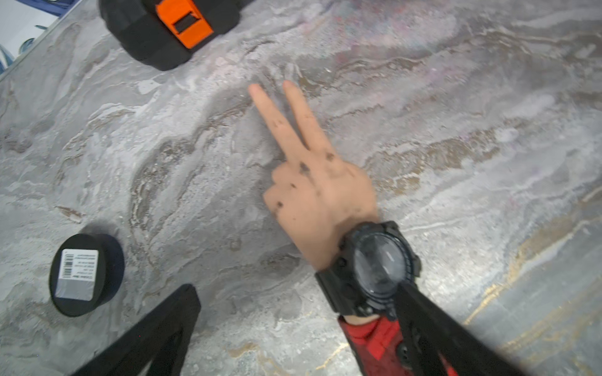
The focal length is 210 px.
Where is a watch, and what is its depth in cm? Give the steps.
Pixel: (378, 270)
Opposite edges: (340, 315), (403, 237)
Apparent span = √((403 − 340)² + (315 − 237)²) = 100 px
Physical span ≈ 6.4 cm
Depth = focal length × physical span ÷ apparent span = 210 × 6.4 ÷ 100 = 13.4 cm
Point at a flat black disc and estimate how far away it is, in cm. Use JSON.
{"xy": [81, 277], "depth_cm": 23.0}
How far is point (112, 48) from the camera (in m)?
0.303
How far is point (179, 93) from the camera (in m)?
0.265
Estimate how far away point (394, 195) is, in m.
0.193
